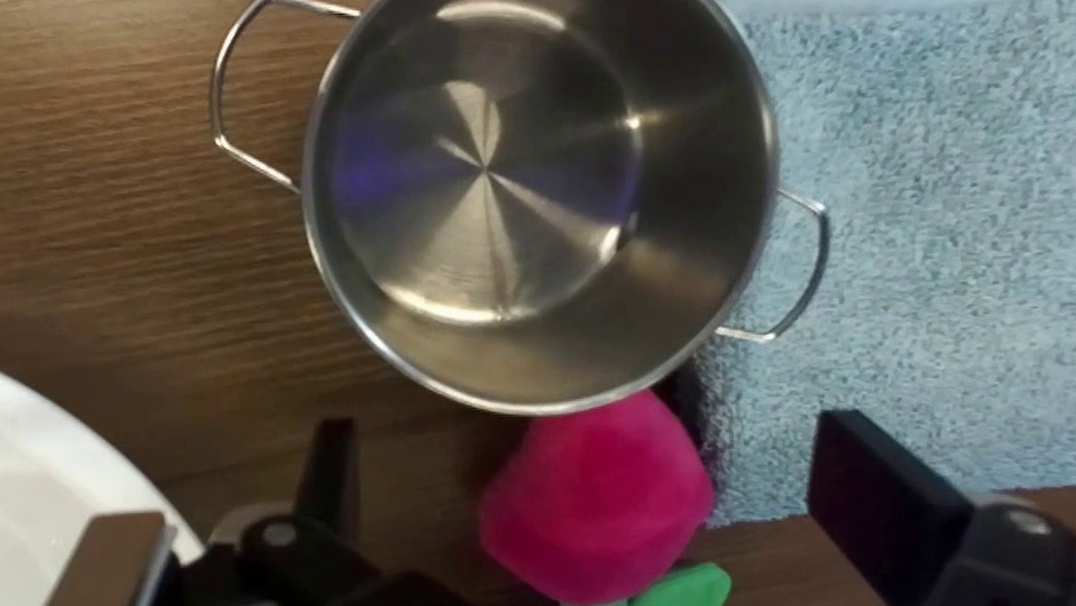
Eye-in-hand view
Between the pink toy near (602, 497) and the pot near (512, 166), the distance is nine centimetres.
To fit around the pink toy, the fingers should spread five centimetres.
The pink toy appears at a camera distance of twenty-one centimetres.
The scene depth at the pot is twenty-three centimetres.
